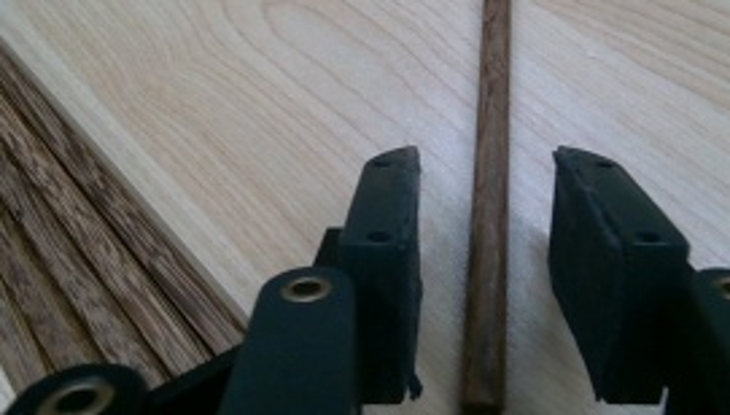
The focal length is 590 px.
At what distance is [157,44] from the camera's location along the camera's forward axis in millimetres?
151

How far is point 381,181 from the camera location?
0.087 meters

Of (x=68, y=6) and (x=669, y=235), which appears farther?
(x=68, y=6)

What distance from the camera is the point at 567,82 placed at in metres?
0.125

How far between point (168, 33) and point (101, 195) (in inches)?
1.85

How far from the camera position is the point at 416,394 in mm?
99

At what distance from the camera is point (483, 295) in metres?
0.104

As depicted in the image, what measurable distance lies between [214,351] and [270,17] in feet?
0.275

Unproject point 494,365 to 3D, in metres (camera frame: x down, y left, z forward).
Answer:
(0.027, -0.022, 0.098)

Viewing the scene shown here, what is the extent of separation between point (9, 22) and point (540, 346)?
0.512 feet

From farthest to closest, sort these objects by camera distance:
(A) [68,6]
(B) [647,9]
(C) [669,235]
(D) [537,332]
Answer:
(A) [68,6]
(B) [647,9]
(D) [537,332]
(C) [669,235]

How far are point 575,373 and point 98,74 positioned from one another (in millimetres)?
127

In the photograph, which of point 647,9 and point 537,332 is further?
point 647,9

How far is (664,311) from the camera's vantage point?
0.068 m

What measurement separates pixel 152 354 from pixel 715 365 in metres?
0.091

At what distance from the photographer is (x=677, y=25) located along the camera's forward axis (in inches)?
5.03

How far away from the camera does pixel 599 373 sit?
7.3cm

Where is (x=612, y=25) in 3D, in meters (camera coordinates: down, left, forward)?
(-0.043, -0.059, 0.131)

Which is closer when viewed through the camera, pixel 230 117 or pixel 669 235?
pixel 669 235

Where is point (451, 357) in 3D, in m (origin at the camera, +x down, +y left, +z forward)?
(0.026, -0.015, 0.102)

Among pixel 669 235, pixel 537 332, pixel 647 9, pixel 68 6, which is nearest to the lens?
pixel 669 235

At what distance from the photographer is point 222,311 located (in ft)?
0.370

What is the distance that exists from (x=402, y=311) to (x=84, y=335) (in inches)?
2.73
